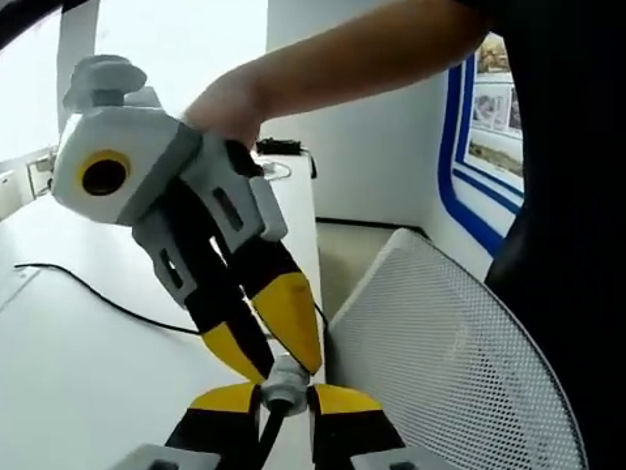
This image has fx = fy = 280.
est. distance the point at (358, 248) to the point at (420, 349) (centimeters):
210
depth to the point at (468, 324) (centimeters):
19
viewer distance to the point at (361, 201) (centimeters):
245
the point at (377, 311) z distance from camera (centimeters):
29
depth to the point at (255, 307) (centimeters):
13
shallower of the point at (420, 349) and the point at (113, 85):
point at (113, 85)
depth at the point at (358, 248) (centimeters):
230
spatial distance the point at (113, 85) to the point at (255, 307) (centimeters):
13
